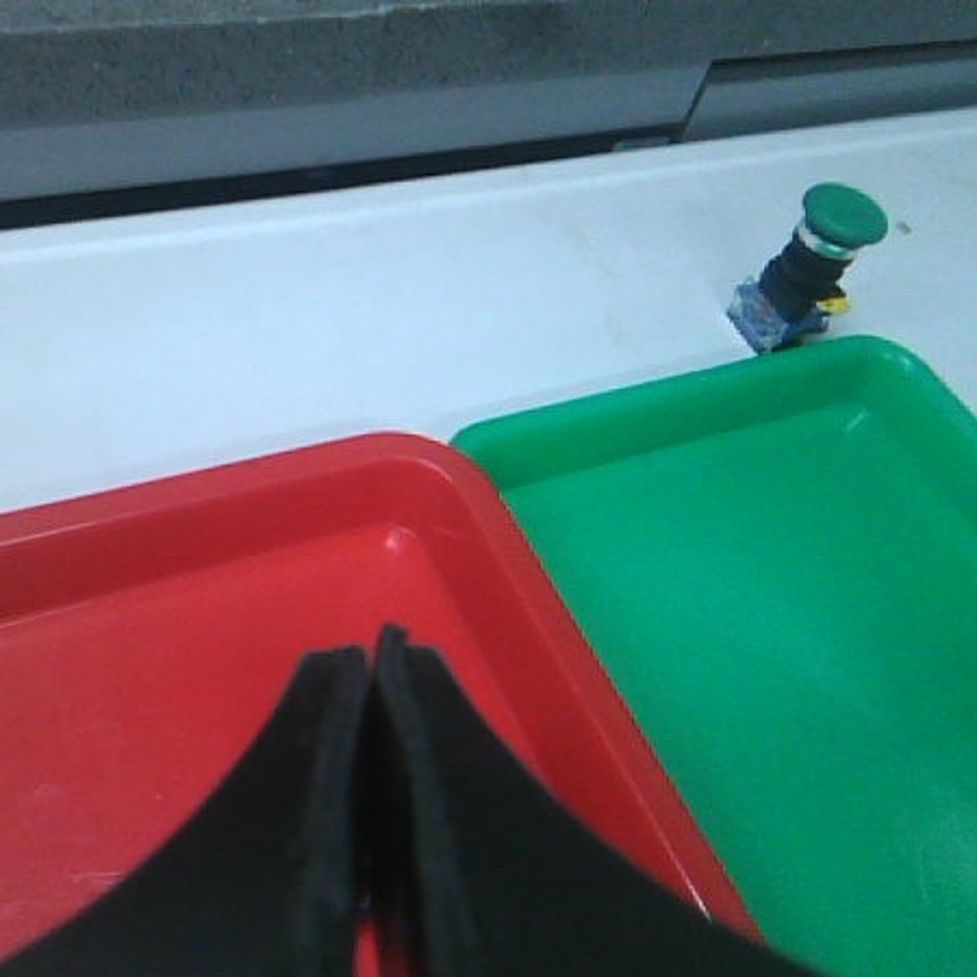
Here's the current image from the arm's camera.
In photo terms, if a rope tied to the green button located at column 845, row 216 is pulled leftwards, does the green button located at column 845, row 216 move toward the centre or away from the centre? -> toward the centre
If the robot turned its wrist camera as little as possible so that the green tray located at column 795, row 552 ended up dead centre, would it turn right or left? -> right
